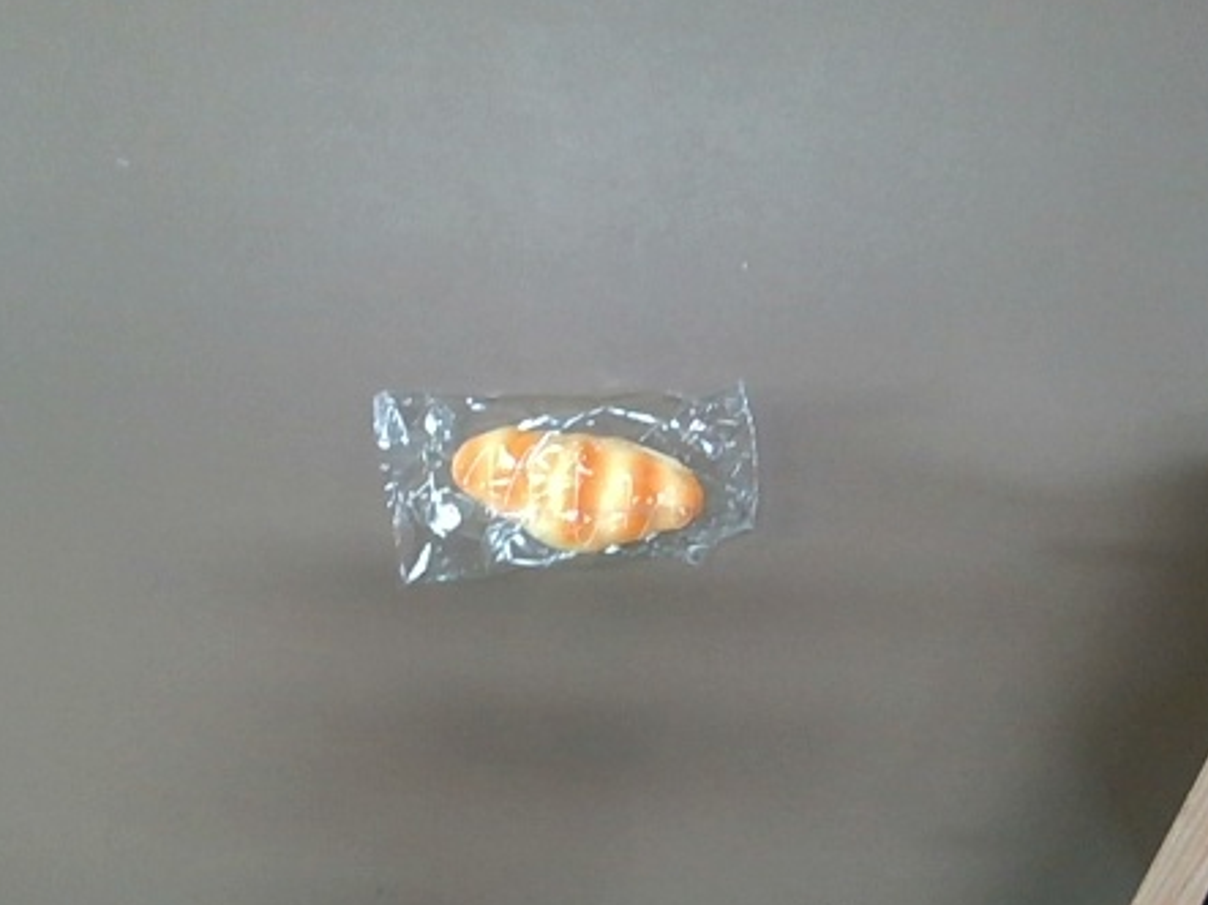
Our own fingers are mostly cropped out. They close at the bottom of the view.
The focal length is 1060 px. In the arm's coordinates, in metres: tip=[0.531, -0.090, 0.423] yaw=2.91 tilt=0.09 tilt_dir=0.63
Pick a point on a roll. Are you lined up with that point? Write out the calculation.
Roll: pixel (574, 486)
Spot straight below the gripper: (573, 467)
Offset right in the image: about 0.000 m
Offset up in the image: about -0.009 m
Image right, in the arm's axes = (cos(yaw), sin(yaw)) = (cos(2.91), sin(2.91)) = (-0.973, 0.230)
Image up, in the arm's axes = (-sin(yaw), cos(yaw)) = (-0.230, -0.973)
Move = offset right * image right + offset up * image up = 0.000 * (-0.973, 0.230) + (-0.009) * (-0.230, -0.973) = (0.002, 0.009) m
Goal = tip + move = (0.531, -0.090) + (0.002, 0.009) = (0.533, -0.081) m
Distance to move = sqrt(0.002^2 + 0.009^2) = 0.009 m
Lined up (within 0.02 m)? 0.009 < 0.02, so yes
